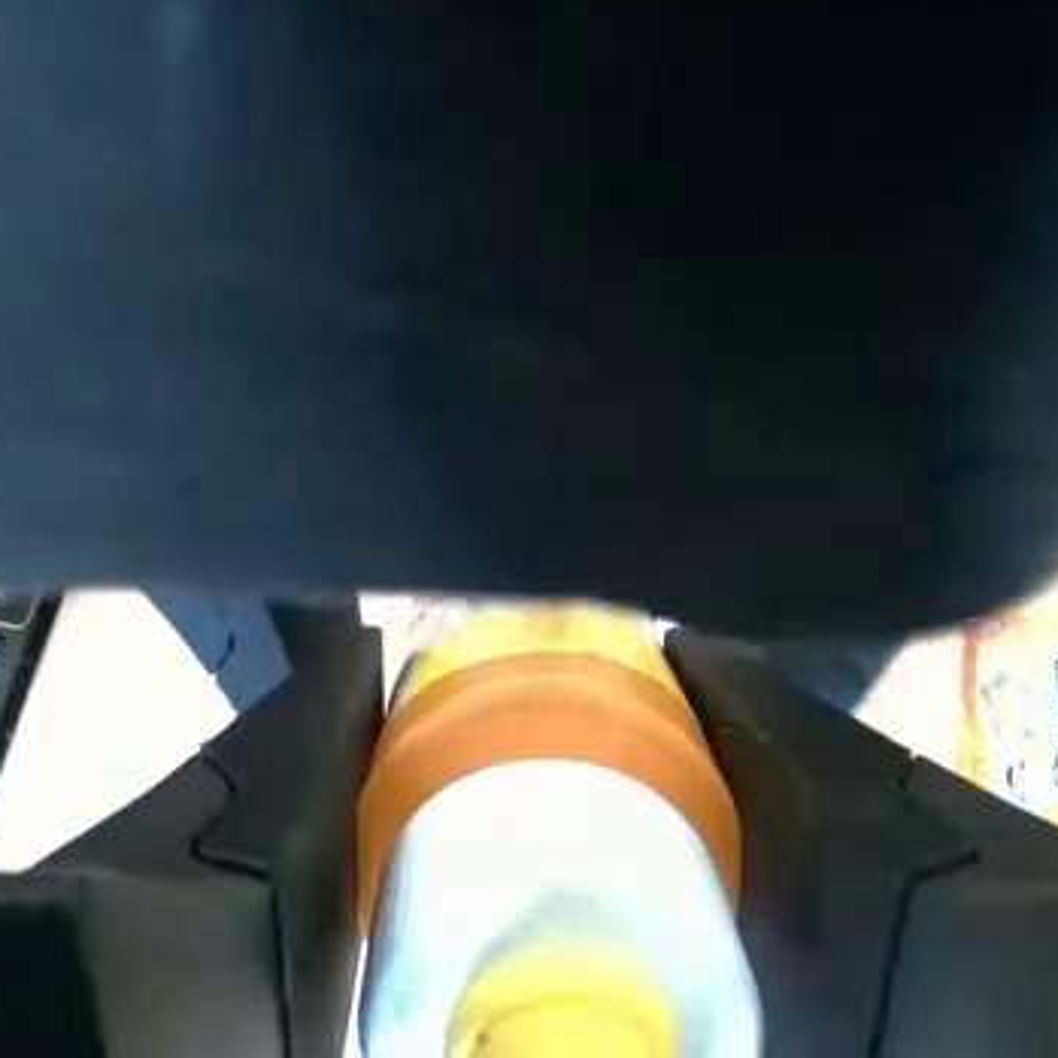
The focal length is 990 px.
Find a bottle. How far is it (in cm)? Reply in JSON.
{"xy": [547, 829], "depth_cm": 6.8}
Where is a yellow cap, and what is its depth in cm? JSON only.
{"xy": [559, 998], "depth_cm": 6.0}
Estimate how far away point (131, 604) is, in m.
0.394
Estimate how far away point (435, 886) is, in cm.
6.7
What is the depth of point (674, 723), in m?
0.082
